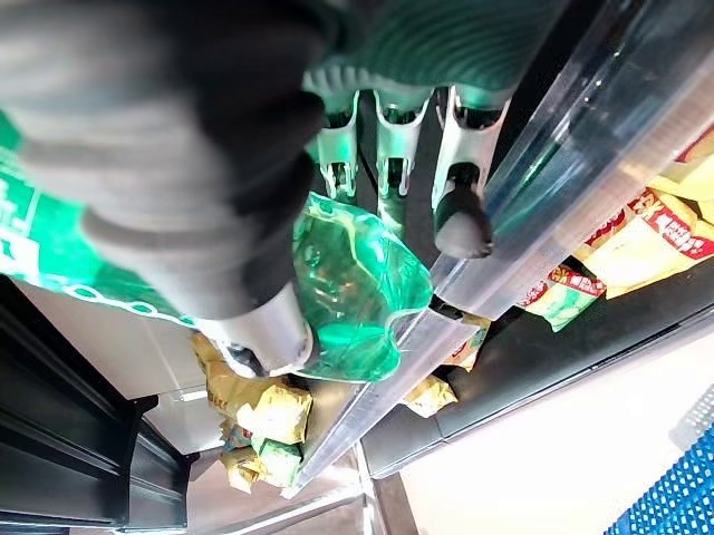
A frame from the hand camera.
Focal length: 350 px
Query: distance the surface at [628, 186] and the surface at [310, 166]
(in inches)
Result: The distance is about 5.7 inches.
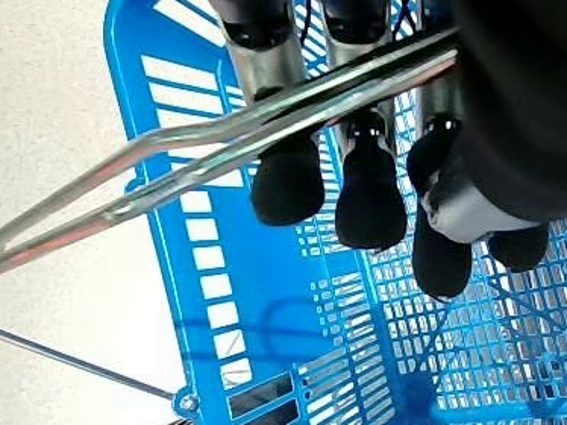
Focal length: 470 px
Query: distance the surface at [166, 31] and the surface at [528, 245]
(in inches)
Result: The distance is about 10.7 inches.
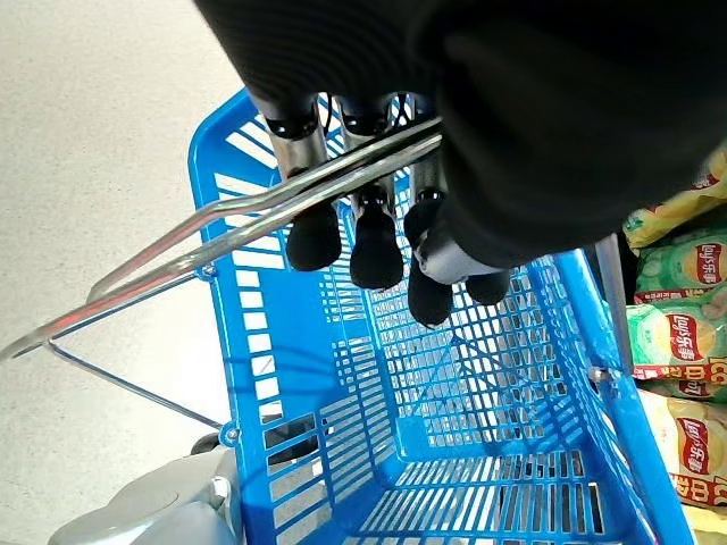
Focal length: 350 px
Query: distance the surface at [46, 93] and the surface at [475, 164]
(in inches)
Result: The distance is about 41.6 inches.
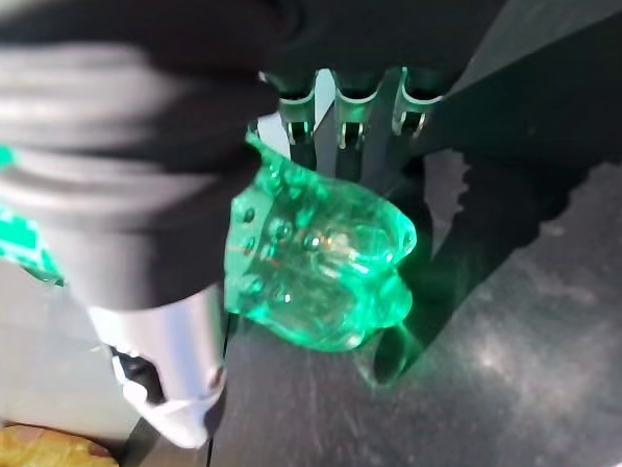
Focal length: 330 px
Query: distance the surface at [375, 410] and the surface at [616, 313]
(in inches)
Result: The distance is about 3.9 inches.
